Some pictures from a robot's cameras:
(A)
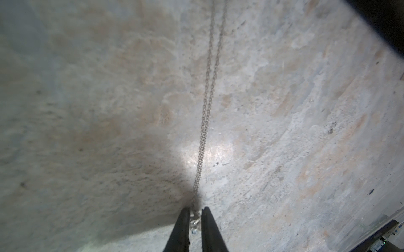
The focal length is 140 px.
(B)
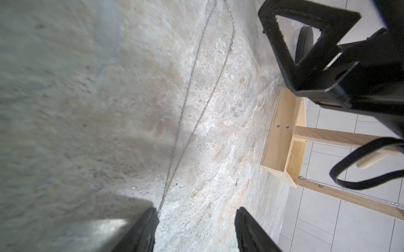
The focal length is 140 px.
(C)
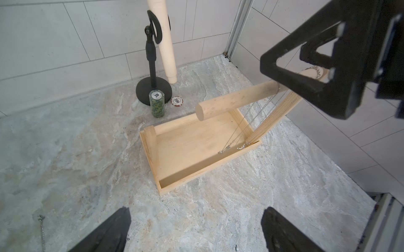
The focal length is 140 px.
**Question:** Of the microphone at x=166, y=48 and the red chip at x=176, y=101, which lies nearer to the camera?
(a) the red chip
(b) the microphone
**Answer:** (b)

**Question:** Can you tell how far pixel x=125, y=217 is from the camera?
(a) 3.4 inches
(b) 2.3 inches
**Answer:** (a)

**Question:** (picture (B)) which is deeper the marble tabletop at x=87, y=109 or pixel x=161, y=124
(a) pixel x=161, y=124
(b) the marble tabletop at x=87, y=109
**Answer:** (a)

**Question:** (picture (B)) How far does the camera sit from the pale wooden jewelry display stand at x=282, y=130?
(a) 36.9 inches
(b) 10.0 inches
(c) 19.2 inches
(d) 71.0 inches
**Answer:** (b)

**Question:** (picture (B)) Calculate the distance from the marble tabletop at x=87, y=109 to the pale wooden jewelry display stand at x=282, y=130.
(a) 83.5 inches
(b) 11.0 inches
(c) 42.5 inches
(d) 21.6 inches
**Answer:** (b)

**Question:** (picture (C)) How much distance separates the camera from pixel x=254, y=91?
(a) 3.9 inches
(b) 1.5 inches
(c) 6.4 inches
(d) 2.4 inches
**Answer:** (c)

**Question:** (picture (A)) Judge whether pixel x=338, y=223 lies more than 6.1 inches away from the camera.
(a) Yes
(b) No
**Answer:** (a)

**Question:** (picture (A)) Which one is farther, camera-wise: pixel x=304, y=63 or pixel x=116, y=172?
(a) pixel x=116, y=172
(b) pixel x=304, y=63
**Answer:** (b)

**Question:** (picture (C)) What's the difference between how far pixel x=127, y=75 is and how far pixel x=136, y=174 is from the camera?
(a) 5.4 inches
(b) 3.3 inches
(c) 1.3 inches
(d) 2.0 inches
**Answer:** (a)

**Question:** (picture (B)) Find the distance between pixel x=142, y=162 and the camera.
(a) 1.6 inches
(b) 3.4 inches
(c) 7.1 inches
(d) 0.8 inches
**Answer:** (b)

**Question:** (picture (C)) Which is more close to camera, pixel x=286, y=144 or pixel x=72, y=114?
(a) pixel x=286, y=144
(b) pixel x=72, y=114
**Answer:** (b)

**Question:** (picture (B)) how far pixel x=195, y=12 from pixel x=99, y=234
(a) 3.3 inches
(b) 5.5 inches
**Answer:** (b)

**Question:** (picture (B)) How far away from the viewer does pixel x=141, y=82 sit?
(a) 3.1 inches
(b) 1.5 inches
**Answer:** (a)

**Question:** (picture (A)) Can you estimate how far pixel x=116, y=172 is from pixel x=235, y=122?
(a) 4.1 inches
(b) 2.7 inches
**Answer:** (b)

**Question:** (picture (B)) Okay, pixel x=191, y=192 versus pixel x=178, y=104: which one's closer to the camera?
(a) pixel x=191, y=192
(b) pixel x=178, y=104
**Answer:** (b)

